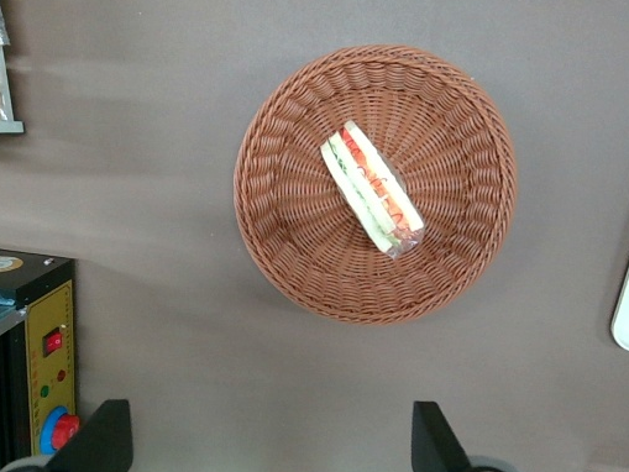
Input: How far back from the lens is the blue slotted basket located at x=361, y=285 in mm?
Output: I can't see the blue slotted basket here.
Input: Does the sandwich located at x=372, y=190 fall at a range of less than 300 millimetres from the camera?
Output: no
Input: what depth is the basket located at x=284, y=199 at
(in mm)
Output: approx. 550 millimetres
